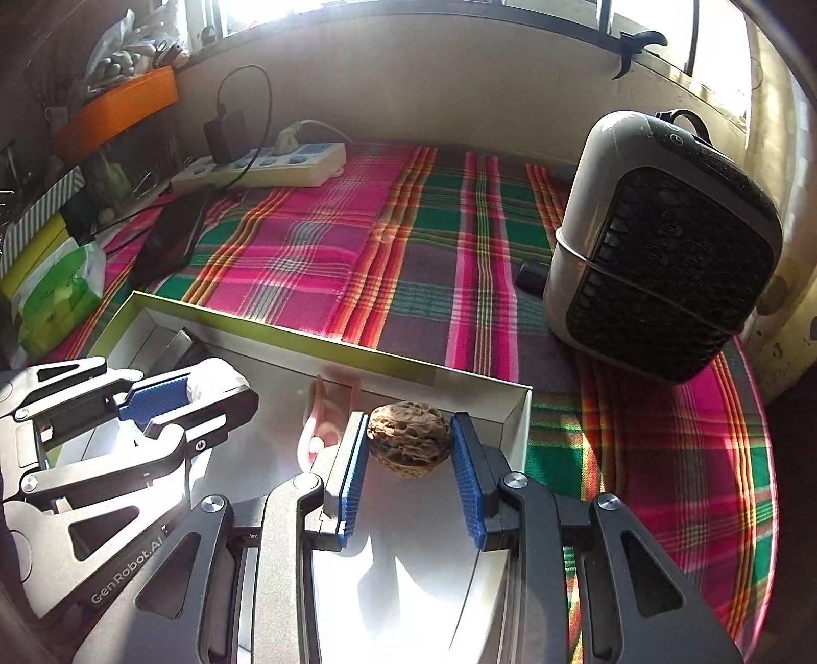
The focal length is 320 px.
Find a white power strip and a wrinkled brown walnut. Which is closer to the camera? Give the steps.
White power strip: pixel (265, 166), depth ≈ 27.9 cm
Wrinkled brown walnut: pixel (409, 444), depth ≈ 10.4 cm
Depths: 10.4 < 27.9
Closer: wrinkled brown walnut
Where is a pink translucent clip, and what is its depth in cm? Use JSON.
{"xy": [326, 413], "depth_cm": 12.7}
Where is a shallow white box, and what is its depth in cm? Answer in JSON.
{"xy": [286, 332], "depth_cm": 13.0}
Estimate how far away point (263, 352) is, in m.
0.149
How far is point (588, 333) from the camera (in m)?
0.144
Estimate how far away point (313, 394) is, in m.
0.134
